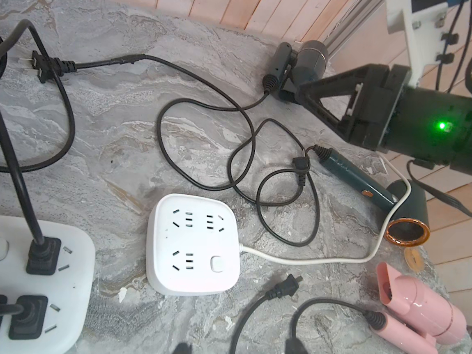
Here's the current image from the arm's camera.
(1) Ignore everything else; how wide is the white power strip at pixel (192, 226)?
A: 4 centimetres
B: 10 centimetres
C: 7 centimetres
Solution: B: 10 centimetres
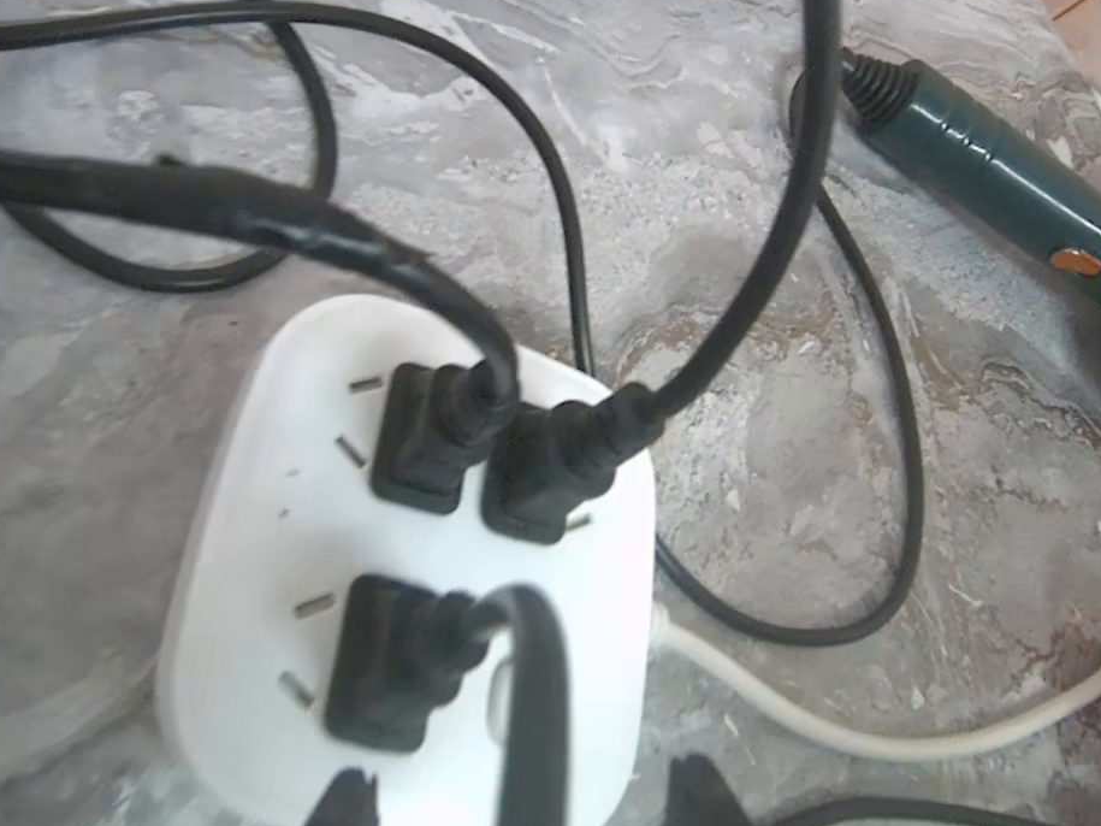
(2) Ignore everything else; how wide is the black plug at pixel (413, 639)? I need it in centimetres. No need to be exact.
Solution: 2 centimetres.
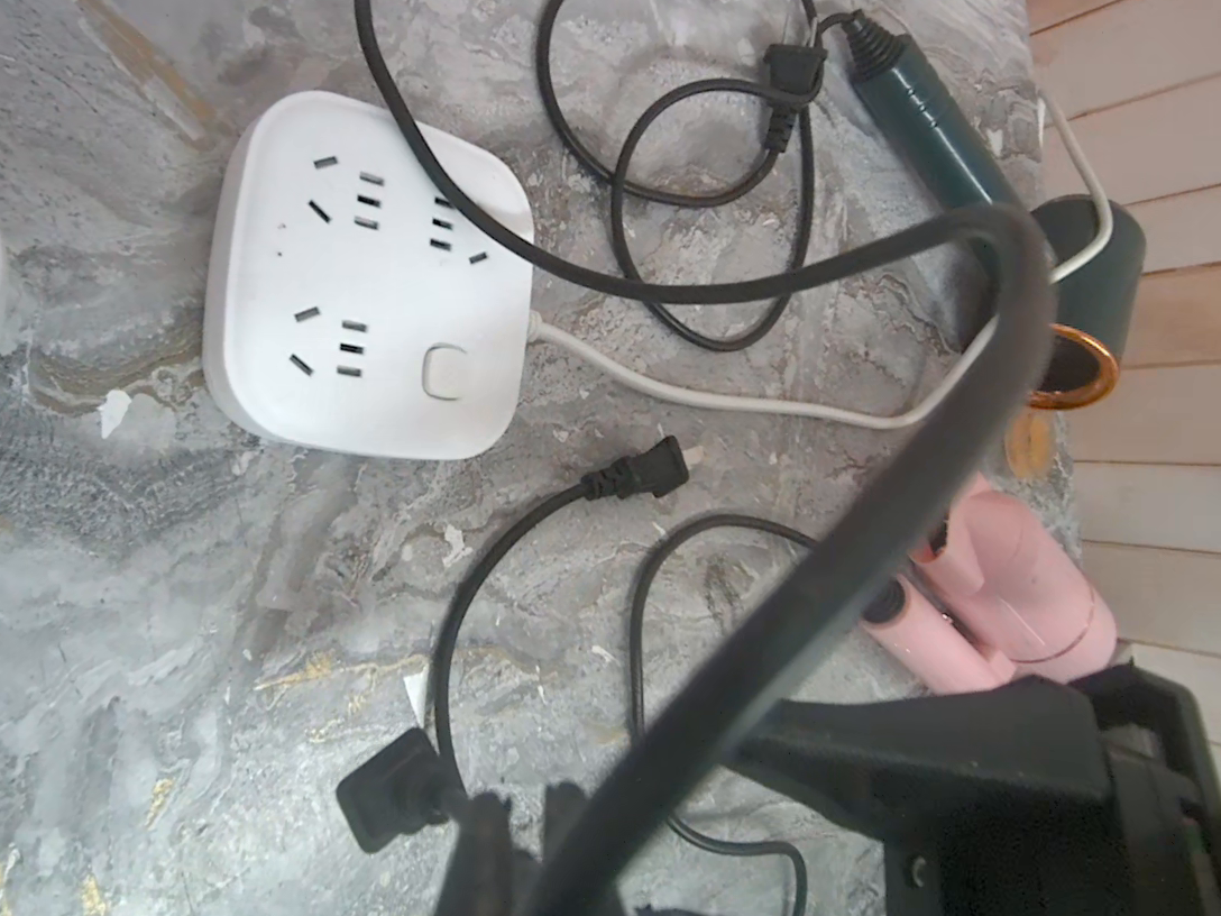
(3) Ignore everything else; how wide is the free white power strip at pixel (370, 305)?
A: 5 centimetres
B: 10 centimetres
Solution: B: 10 centimetres
